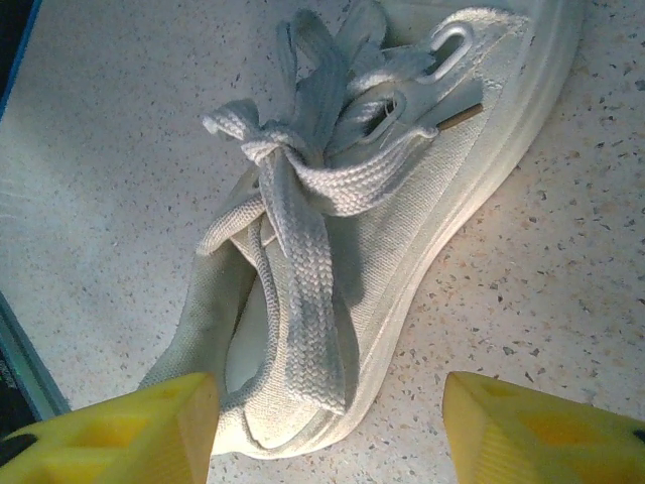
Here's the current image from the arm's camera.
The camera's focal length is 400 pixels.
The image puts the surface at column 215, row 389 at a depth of 9.4 centimeters.
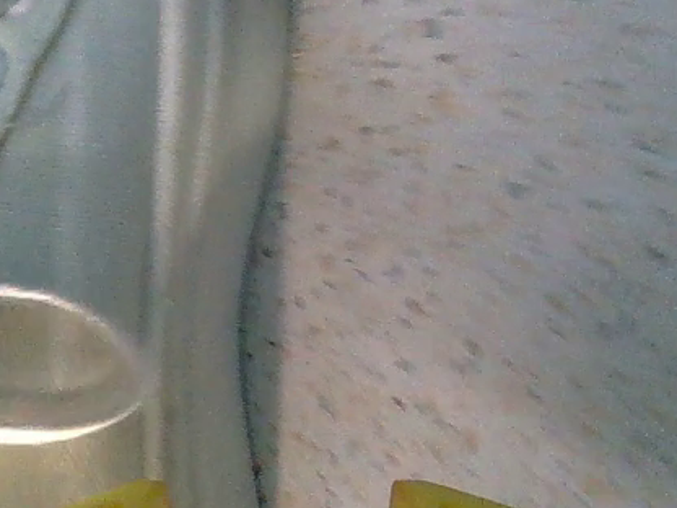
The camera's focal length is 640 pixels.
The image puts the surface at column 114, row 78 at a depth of 11.4 centimeters.
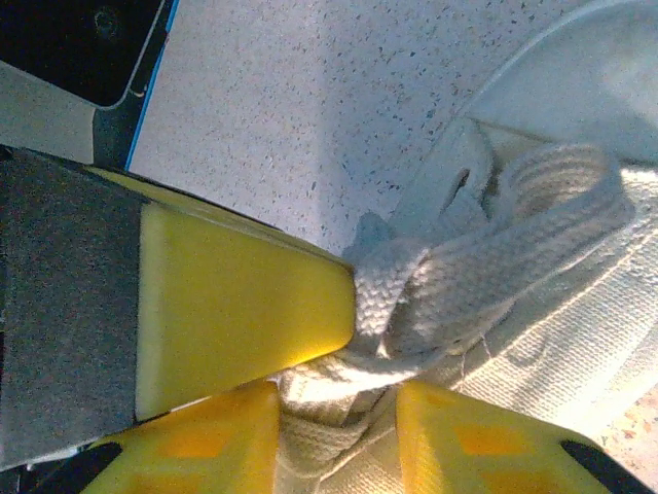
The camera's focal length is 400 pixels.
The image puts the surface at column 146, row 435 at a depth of 6.7 centimeters.
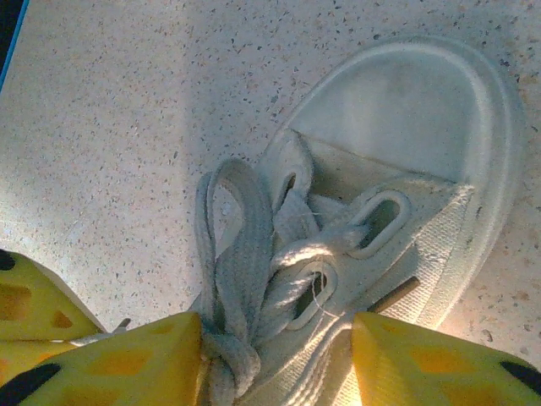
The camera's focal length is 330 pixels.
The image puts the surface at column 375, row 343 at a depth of 7.4 centimeters.
